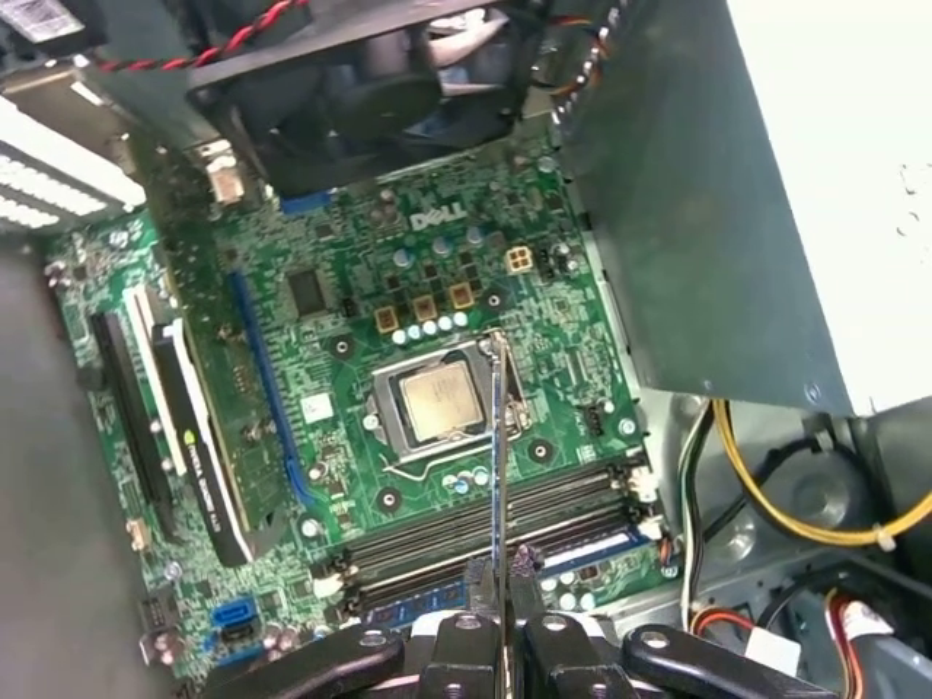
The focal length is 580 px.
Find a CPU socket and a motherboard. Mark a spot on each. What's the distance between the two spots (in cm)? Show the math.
CPU socket: at (431, 399), depth ~ 26.8 cm
Motherboard: at (283, 356), depth ~ 27.1 cm
Difference in the image plane ~ 7.3 cm
Depth difference = 27.1 - 26.8 = 0.3 cm
Straight-line distance = sqrt(difference in the image plane**2 + depth difference**2) = sqrt(7.3**2 + 0.3**2) = 7.3 cm
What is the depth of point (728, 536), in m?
0.291
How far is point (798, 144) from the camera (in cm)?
13.8
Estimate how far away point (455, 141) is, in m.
0.221
